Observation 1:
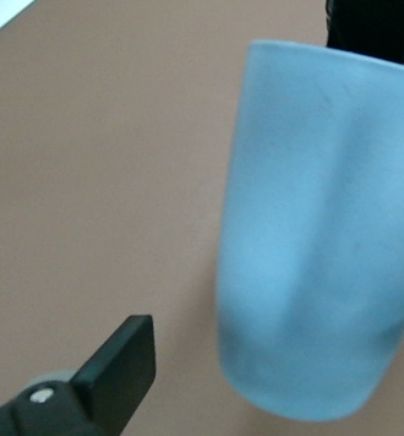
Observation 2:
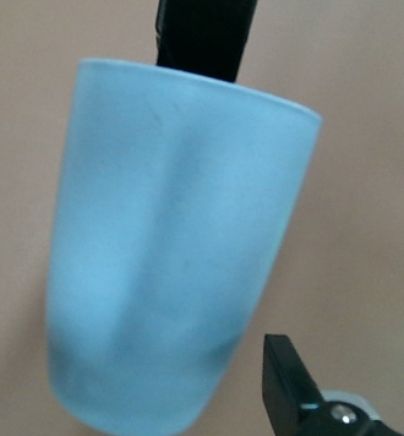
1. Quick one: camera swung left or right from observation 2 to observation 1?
left
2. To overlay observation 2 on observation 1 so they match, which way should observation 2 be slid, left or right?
right
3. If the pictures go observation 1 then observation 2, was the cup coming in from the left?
no
